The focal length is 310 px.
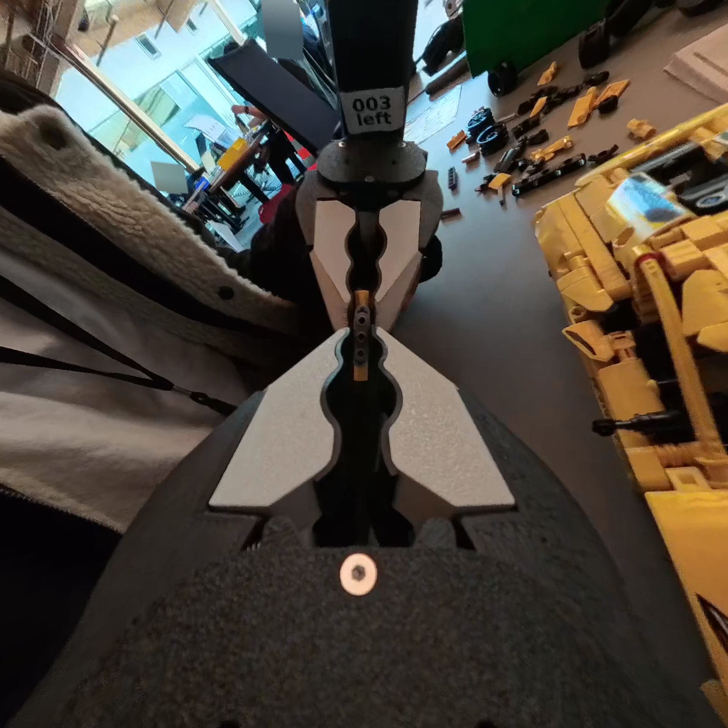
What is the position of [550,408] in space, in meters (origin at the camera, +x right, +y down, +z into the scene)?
(0.105, 0.025, 0.172)

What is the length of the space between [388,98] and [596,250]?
150 millimetres

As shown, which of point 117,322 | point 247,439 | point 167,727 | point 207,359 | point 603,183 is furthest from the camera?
point 207,359

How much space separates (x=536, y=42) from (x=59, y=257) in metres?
0.551

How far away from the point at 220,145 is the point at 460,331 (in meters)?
4.226

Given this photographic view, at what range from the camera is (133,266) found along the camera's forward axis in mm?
233

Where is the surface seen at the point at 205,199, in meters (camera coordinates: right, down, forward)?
(-1.936, -2.011, 3.736)

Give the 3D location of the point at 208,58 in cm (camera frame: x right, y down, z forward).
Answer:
(-42.4, -83.1, 83.2)

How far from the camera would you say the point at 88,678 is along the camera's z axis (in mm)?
40

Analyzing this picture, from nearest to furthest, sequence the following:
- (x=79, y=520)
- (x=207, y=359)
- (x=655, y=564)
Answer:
1. (x=655, y=564)
2. (x=79, y=520)
3. (x=207, y=359)

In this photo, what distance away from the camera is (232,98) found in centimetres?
486.1

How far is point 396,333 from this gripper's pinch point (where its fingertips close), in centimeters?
13.6

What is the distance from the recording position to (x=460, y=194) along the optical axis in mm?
340

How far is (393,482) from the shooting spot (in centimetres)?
7.0

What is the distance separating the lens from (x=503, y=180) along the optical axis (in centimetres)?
29.5

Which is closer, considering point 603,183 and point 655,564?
point 655,564

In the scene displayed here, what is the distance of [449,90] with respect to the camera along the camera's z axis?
1.700ft

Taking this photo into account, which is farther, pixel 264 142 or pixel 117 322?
pixel 264 142

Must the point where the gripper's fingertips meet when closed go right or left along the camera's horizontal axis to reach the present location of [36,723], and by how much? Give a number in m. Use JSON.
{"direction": "left", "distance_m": 0.041}

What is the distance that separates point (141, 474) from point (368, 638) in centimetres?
24.6

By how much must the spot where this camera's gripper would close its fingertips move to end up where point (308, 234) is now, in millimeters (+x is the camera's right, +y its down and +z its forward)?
(-31, -60, 25)

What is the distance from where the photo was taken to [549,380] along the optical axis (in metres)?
0.181

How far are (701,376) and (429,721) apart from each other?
0.146 metres

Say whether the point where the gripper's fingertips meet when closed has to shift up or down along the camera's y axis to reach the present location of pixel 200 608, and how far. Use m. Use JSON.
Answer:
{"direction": "down", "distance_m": 0.052}

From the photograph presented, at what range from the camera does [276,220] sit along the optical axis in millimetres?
296

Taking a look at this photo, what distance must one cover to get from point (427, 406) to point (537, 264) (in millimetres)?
198
